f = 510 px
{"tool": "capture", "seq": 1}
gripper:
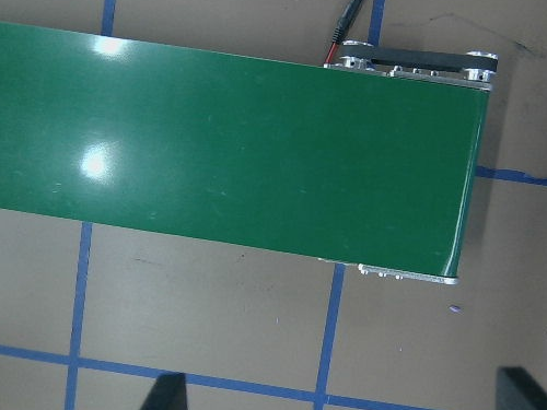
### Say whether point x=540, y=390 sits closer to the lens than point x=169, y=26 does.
Yep

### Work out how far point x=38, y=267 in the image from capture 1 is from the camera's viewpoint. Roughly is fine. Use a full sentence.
The camera sees point x=38, y=267 in the image from capture 1 at a depth of 0.50 m.

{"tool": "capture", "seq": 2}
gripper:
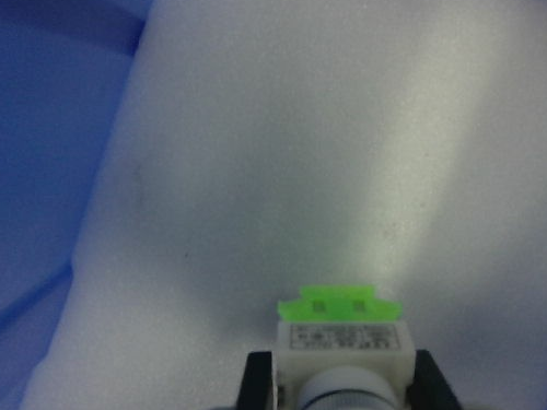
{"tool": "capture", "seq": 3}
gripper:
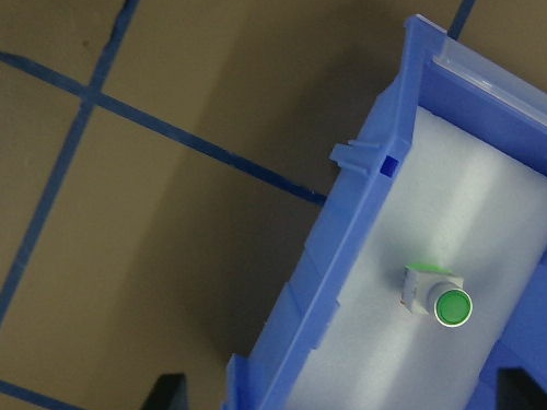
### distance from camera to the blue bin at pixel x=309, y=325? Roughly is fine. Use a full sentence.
The blue bin at pixel x=309, y=325 sits 0.28 m from the camera.

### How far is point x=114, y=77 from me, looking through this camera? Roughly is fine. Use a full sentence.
The camera depth at point x=114, y=77 is 0.38 m.

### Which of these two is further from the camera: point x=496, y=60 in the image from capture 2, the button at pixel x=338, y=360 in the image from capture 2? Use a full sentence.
Of the two, point x=496, y=60 in the image from capture 2 and the button at pixel x=338, y=360 in the image from capture 2, the farther is point x=496, y=60 in the image from capture 2.

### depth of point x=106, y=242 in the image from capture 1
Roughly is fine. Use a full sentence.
Point x=106, y=242 in the image from capture 1 appears at a camera distance of 0.49 m.

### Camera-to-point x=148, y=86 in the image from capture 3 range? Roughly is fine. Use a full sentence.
Along the camera's viewing axis, point x=148, y=86 in the image from capture 3 is 0.39 m out.

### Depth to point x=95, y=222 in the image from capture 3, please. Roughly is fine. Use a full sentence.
The camera is separated from point x=95, y=222 in the image from capture 3 by 0.40 m.

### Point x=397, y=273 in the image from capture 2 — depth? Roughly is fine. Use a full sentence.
The camera is separated from point x=397, y=273 in the image from capture 2 by 0.20 m.

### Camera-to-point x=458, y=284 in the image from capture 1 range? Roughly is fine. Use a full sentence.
The distance between the lens and point x=458, y=284 in the image from capture 1 is 0.47 m.

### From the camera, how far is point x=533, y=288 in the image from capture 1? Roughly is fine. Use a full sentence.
Point x=533, y=288 in the image from capture 1 appears at a camera distance of 0.46 m.

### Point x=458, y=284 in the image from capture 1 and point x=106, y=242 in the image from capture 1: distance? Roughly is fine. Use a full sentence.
Going straight from point x=458, y=284 in the image from capture 1 to point x=106, y=242 in the image from capture 1 covers 0.34 m.

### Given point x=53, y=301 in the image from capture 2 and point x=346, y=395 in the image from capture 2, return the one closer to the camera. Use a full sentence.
Point x=53, y=301 in the image from capture 2 and point x=346, y=395 in the image from capture 2 differ in depth, and the closer of them is point x=346, y=395 in the image from capture 2.

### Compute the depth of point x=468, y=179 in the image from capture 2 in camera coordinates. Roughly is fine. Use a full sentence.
Point x=468, y=179 in the image from capture 2 sits 0.19 m from the camera.

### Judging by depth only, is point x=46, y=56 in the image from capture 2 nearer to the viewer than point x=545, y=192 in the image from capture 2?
Yep

